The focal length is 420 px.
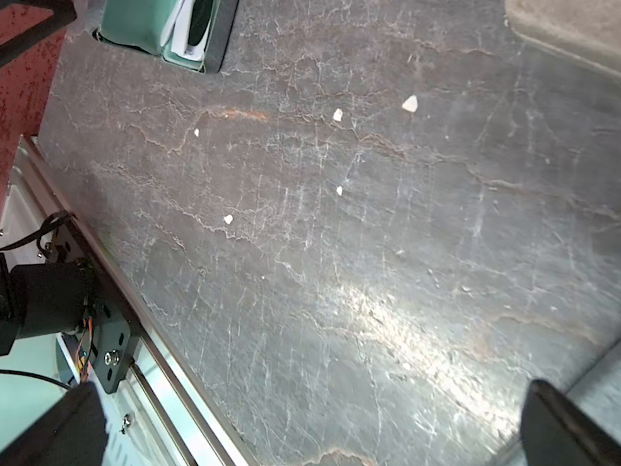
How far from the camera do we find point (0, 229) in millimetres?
650

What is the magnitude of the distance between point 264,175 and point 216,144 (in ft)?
0.19

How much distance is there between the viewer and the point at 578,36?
14.8cm

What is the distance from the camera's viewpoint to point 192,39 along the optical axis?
1.072 feet

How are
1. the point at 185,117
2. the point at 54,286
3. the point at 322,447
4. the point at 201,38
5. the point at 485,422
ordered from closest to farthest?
the point at 485,422, the point at 322,447, the point at 201,38, the point at 185,117, the point at 54,286

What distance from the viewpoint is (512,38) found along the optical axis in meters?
0.19

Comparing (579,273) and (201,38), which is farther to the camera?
(201,38)

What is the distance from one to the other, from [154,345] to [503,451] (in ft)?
0.92

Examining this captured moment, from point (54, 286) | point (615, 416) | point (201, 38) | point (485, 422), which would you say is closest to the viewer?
point (615, 416)

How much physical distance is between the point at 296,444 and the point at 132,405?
0.18 m

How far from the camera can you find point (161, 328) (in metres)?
0.37

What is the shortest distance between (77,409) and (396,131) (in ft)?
0.63

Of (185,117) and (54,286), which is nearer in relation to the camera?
(185,117)

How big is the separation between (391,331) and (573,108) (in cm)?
13.4

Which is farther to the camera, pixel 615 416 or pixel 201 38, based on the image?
pixel 201 38

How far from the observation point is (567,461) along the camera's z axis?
3.30 inches

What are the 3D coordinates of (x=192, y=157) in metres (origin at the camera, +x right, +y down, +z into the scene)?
(-0.098, -0.060, 0.348)

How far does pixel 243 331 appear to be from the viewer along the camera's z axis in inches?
12.17

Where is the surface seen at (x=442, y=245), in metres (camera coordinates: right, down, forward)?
(0.066, 0.004, 0.218)

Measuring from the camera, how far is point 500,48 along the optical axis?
0.645 feet

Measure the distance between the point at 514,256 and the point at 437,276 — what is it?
0.04m

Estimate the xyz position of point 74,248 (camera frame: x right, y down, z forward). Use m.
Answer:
(-0.255, 0.012, 0.464)

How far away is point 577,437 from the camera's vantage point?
8.3 centimetres
